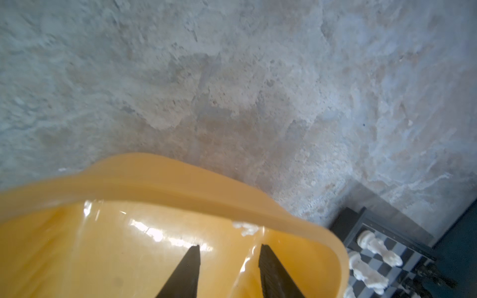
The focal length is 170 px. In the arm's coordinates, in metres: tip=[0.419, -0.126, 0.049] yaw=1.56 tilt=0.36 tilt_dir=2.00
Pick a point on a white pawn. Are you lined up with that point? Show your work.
White pawn: pixel (368, 241)
Going straight down, the gripper lands at: (213, 215)
Gap right in the picture ≈ 0.145 m
Gap up in the picture ≈ -0.042 m
Picture right, in the arm's axes = (cos(yaw), sin(yaw)) = (cos(1.56), sin(1.56)) = (0.011, 1.000)
Picture up, in the arm's axes = (-sin(yaw), cos(yaw)) = (-1.000, 0.011)
Move = gap right * picture right + gap up * picture up = 0.145 * (0.011, 1.000) + (-0.042) * (-1.000, 0.011) = (0.044, 0.145) m
New position = tip + move = (0.419, -0.126) + (0.044, 0.145) = (0.463, 0.019) m
Length of the move = sqrt(0.044^2 + 0.145^2) = 0.152 m
Lined up (within 0.02 m)? 0.152 >= 0.02, so no
